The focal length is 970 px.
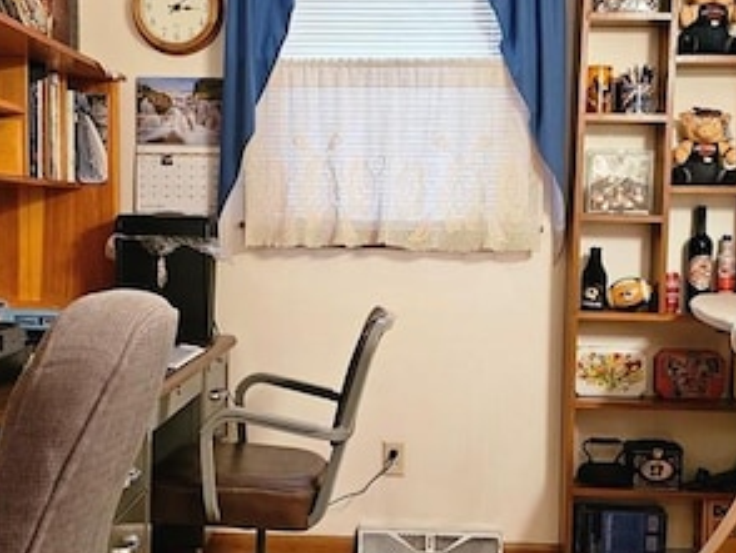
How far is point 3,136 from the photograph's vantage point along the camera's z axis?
9.13 feet

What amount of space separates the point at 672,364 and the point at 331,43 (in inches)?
60.8

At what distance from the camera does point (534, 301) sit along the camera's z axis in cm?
327

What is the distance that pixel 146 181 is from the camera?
3.29 m

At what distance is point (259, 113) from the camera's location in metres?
3.21

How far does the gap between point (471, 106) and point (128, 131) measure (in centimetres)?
115

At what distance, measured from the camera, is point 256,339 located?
332 cm

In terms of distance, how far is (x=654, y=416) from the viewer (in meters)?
3.32

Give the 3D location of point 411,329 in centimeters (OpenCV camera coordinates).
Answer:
(14, 18, 329)

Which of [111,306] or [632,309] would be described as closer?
[111,306]

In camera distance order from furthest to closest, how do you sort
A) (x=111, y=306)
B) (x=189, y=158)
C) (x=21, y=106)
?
(x=189, y=158), (x=21, y=106), (x=111, y=306)

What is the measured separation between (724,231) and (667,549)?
108 cm

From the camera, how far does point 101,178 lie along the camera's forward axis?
313 centimetres

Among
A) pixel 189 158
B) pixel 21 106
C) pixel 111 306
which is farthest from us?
pixel 189 158

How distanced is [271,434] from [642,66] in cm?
175

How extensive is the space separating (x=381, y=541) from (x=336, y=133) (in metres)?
1.37

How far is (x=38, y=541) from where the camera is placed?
3.44 ft

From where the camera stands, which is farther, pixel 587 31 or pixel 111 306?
pixel 587 31

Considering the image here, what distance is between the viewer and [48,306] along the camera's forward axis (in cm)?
311

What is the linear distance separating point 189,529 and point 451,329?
1076 mm

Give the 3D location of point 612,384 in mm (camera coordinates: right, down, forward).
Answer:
(813, 361, 3285)

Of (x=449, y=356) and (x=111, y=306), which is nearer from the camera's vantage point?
(x=111, y=306)

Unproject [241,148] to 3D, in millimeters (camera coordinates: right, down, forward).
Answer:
(-418, -419, 3192)
